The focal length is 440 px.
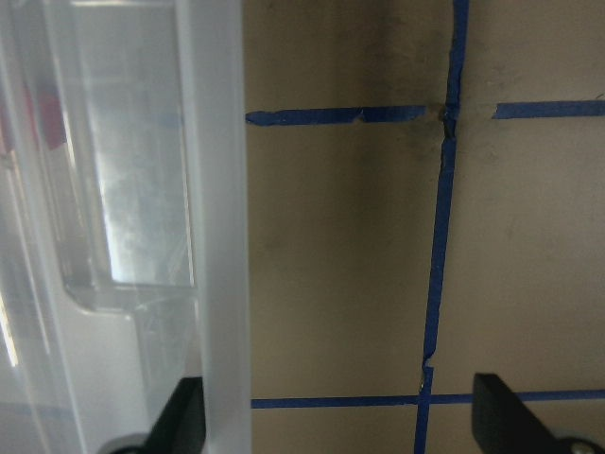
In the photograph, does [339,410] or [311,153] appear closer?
[311,153]

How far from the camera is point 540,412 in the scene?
0.373 m

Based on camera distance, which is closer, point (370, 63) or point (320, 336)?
point (370, 63)

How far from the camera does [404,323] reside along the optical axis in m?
0.341

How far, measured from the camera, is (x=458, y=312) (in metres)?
0.337

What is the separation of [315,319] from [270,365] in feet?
0.187

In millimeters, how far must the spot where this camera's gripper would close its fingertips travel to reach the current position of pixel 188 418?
57

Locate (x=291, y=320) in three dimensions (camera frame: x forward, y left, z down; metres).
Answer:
(0.340, 0.013, 0.075)

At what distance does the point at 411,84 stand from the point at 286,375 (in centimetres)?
24.3

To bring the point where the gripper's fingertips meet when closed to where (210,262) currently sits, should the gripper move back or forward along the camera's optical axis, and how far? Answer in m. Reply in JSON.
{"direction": "back", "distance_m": 0.027}

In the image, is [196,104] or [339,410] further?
[339,410]

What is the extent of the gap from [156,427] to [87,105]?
20.9 centimetres

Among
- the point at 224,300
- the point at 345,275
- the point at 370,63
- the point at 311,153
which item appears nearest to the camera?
the point at 224,300

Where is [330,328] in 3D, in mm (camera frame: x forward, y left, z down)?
(342, -17, 82)

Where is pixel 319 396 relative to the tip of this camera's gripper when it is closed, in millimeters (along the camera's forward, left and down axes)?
(207, 1, 85)

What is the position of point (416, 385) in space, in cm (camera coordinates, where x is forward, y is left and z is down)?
(36.3, -9.0, 13.4)

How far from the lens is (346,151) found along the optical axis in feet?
0.959

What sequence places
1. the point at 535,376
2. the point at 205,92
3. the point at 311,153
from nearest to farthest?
1. the point at 205,92
2. the point at 311,153
3. the point at 535,376

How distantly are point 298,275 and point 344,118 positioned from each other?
11.9 cm

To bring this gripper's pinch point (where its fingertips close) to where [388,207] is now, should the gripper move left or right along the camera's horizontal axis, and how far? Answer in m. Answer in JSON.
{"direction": "right", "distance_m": 0.046}

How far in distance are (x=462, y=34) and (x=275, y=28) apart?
4.50 inches

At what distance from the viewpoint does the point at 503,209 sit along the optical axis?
1.006 ft

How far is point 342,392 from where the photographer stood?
1.198 feet

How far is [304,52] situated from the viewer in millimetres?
270

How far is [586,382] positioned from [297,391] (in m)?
0.241

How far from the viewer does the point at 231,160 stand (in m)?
0.124

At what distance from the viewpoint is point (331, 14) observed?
26.3 centimetres
